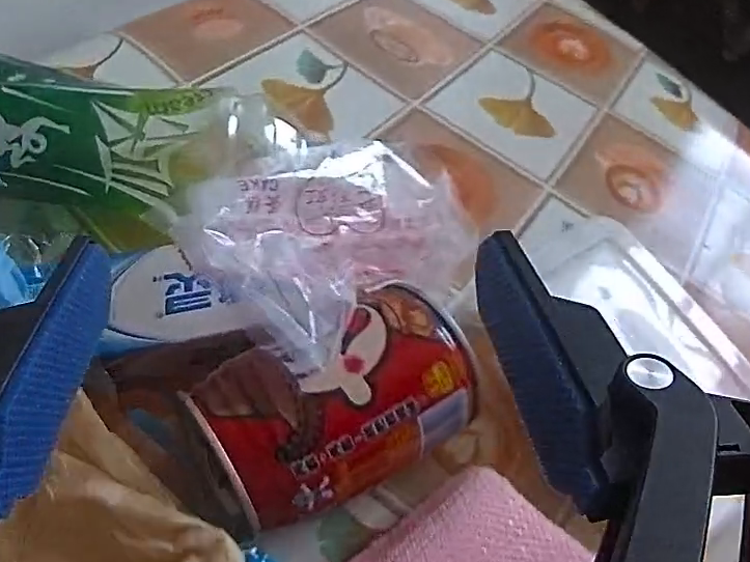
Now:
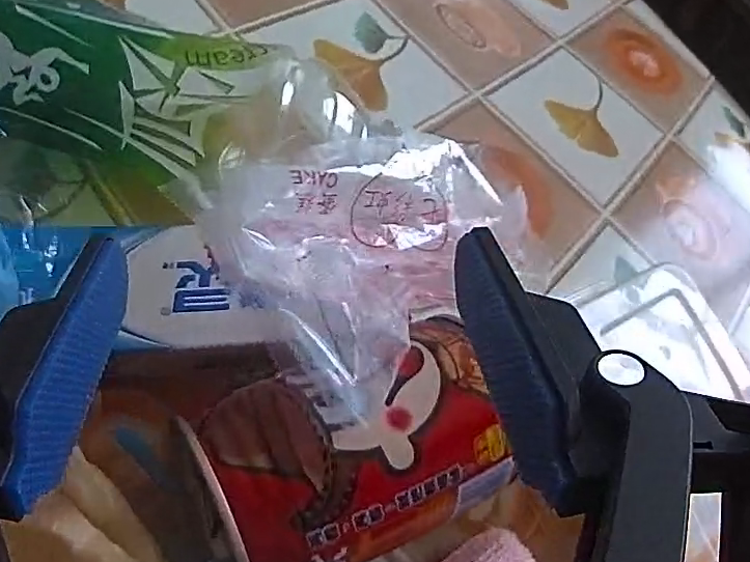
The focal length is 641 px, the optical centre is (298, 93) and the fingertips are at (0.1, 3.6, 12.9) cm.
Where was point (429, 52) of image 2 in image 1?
[368, 74]
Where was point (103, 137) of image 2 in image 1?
[89, 184]
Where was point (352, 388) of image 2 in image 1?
[312, 345]
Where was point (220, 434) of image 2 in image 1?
[211, 397]
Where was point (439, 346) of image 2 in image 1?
[383, 305]
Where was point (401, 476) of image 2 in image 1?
[363, 410]
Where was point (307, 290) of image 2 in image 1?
[263, 271]
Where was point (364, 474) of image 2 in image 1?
[330, 410]
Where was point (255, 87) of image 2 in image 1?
[205, 123]
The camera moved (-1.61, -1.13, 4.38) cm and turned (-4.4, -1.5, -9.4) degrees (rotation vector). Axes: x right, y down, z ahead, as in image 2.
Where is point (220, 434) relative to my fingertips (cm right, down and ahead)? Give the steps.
Match in image 1: (211, 397)
Lens distortion: too large to triangulate
Depth ~ 13.7 cm
Right of the camera ~ -1.9 cm
Down from the camera ~ 8.2 cm
From the fingertips = (right, down, depth) - fingertips = (-1.9, 8.2, 13.7) - (0.1, 3.6, 12.9) = (-2.0, 4.6, 0.8) cm
Between the fingers? no
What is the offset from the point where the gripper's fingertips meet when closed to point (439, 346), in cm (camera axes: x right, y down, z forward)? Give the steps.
Match in image 1: (383, 305)
Lens distortion: too large to triangulate
Depth ~ 15.8 cm
Right of the camera ~ 3.7 cm
Down from the camera ~ 6.7 cm
From the fingertips = (right, down, depth) - fingertips = (3.7, 6.7, 15.8) - (0.1, 3.6, 12.9) = (3.6, 3.1, 2.9) cm
Between the fingers? no
